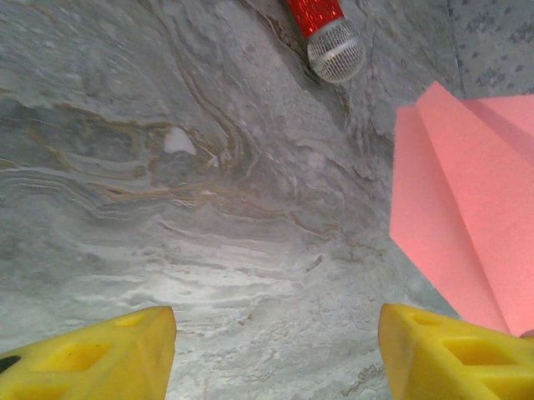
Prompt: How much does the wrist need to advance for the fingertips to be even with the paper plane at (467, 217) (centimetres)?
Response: The approach depth from the fingertips to the paper plane at (467, 217) is about 11.9 cm.

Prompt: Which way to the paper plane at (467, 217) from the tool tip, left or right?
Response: From the hand's current position, the paper plane at (467, 217) is to the right.

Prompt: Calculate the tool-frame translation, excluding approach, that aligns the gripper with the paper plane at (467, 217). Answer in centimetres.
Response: In gripper coordinates, pointing the fingers straight at the paper plane at (467, 217) calls for a shift of 12.6 cm right and 2.9 cm down.

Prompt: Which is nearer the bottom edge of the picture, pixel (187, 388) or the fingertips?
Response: Pixel (187, 388) is closer to the bottom edge than the fingertips.

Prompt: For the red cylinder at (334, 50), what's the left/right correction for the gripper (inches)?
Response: The TCP must translate sideways to align with the red cylinder at (334, 50), by 1.9 in right.

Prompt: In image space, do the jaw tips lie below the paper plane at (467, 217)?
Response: Yes.

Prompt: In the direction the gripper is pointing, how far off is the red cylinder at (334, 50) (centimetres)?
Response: The red cylinder at (334, 50) lies ahead of the gripper tips, along the gripper axis, by 23.5 cm.

